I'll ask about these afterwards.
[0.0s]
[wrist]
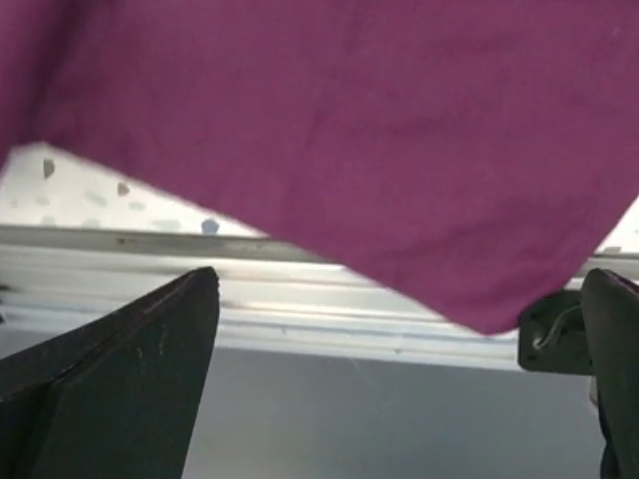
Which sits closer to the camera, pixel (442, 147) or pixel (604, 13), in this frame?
pixel (604, 13)
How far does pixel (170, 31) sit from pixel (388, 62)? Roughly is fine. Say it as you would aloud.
twelve centimetres
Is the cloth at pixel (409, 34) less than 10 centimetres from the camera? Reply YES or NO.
NO
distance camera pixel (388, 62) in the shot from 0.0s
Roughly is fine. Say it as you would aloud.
thirty-two centimetres
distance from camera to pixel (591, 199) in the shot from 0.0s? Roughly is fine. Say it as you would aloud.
thirty-four centimetres
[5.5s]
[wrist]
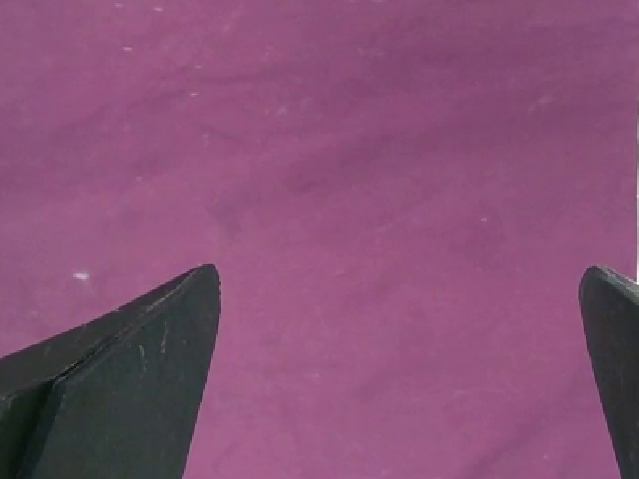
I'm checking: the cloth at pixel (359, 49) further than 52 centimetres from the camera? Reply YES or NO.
NO
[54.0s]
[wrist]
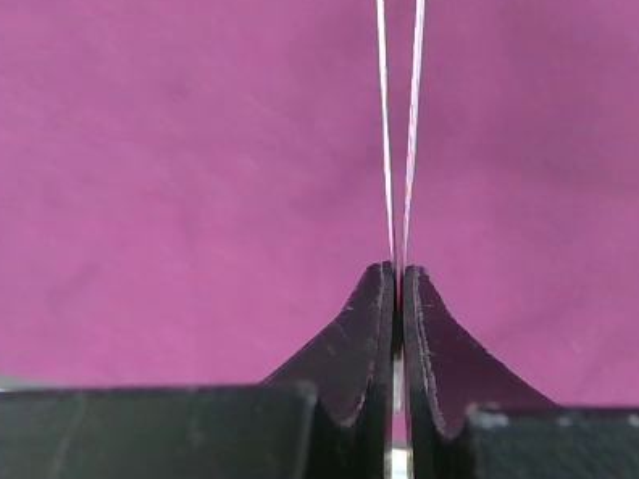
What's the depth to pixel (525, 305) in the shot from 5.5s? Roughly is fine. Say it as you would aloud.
twenty-eight centimetres
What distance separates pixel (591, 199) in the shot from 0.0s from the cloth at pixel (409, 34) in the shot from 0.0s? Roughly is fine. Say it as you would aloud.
fourteen centimetres
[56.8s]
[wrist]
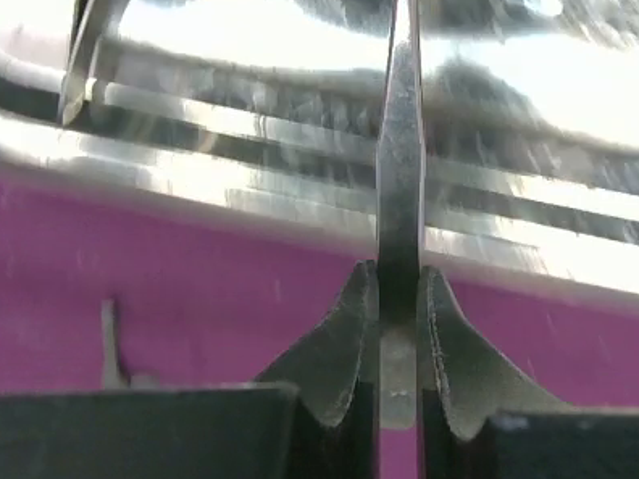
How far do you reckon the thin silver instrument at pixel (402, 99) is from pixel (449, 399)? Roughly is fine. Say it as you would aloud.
seven centimetres
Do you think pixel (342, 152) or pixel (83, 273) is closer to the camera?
pixel (342, 152)
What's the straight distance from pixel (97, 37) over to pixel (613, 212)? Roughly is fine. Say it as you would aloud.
fourteen centimetres
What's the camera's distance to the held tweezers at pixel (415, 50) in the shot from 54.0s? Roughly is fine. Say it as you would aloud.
sixteen centimetres
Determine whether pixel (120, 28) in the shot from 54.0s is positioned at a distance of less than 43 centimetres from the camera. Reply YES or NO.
YES
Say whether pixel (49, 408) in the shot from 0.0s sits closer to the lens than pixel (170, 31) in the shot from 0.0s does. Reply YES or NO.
YES
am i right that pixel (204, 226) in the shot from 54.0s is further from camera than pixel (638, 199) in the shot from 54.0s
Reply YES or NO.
YES
